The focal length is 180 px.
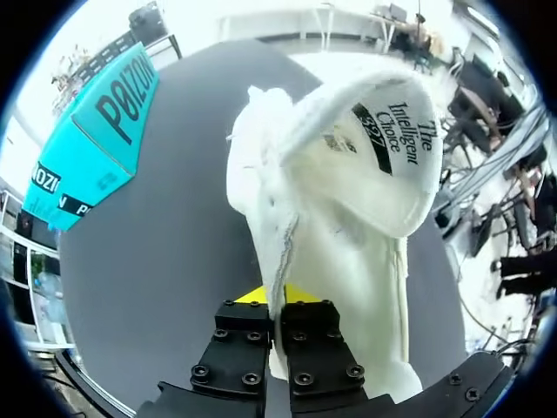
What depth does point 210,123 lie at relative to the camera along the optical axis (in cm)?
24.6

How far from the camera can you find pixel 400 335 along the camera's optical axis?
12.6 cm

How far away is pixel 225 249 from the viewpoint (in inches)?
7.13

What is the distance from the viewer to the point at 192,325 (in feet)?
0.503

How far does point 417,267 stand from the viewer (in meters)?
0.163

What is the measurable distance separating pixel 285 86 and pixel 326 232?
27.6 centimetres

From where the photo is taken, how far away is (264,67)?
0.308 m

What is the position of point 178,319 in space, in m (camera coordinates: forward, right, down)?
(0.155, -0.110, 0.115)

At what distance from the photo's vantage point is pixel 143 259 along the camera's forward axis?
0.178 meters

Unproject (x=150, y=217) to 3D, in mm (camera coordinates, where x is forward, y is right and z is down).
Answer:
(197, -167, 5)

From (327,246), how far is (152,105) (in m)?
0.450

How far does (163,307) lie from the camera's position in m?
0.159

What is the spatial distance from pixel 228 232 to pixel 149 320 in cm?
15.4

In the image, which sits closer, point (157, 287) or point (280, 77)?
point (157, 287)

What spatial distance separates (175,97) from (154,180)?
21.7cm

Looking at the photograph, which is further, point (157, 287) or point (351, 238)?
point (157, 287)
